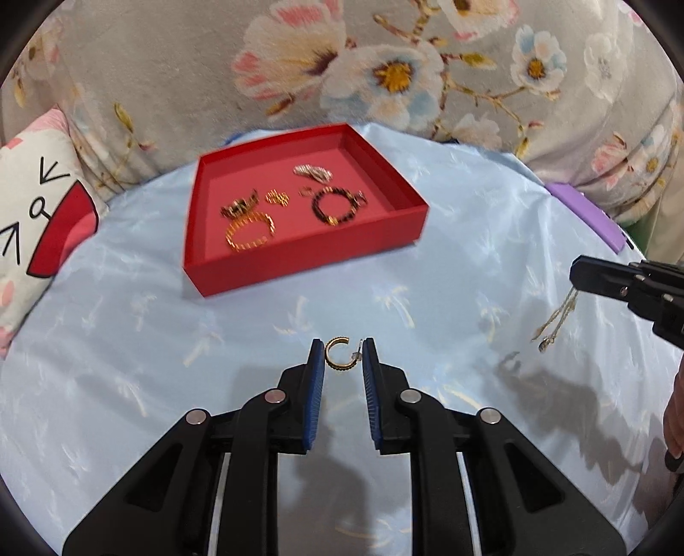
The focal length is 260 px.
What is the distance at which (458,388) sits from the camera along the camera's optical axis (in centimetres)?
17.8

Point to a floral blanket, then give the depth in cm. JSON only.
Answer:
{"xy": [342, 64], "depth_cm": 31.5}

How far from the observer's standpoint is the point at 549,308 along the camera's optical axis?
0.225 meters

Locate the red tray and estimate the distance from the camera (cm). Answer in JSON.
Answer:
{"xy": [299, 265], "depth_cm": 24.9}

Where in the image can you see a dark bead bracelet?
(336, 205)

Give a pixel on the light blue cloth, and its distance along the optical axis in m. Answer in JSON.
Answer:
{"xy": [128, 342], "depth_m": 0.190}

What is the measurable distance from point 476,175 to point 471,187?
3.8 cm

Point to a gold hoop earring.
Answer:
(338,354)

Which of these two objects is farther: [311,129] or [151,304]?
[311,129]

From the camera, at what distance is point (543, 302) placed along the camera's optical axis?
230 millimetres

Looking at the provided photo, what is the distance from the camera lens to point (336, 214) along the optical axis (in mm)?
309

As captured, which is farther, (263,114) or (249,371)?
(263,114)

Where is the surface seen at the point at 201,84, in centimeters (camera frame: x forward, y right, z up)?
(29.1, -22.4, 30.8)

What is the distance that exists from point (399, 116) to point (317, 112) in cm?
14.8

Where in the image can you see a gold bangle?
(250, 231)

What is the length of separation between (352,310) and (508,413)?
162 mm

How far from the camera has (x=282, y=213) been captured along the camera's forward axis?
312 millimetres

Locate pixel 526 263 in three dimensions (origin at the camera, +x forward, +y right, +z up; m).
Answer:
(0.271, 0.230, 0.017)

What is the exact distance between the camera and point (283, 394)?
0.256 feet

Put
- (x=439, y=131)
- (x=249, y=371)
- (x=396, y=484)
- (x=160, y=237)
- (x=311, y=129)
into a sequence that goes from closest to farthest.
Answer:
1. (x=396, y=484)
2. (x=249, y=371)
3. (x=160, y=237)
4. (x=311, y=129)
5. (x=439, y=131)

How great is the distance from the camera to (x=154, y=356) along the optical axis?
0.607 ft

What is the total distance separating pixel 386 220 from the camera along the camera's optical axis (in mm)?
241

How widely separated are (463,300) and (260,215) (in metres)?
0.245
